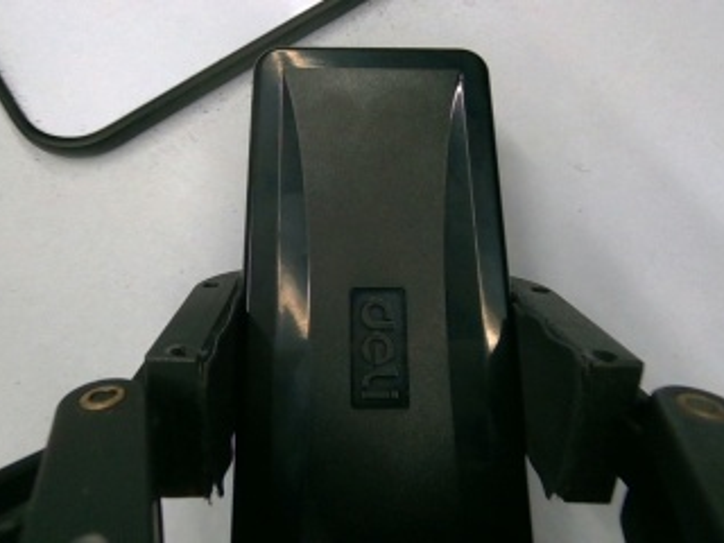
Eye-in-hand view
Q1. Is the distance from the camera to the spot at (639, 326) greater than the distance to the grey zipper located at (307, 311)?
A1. The camera can't see the grey zipper from here.

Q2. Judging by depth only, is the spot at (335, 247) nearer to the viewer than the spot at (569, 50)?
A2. yes

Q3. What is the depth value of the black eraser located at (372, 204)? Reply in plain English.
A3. It's about 3.2 inches away.

